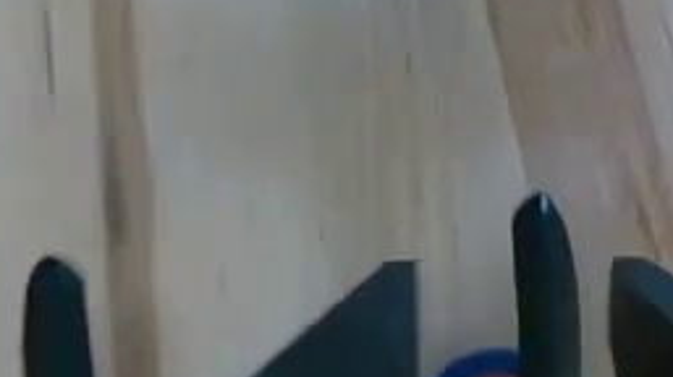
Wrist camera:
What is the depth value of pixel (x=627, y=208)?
Maybe 17 cm.
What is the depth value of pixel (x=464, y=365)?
Maybe 16 cm.
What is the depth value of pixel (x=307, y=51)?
Maybe 19 cm.
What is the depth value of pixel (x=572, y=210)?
Maybe 17 cm.
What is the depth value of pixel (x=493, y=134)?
Maybe 18 cm.
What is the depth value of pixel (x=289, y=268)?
Maybe 17 cm.
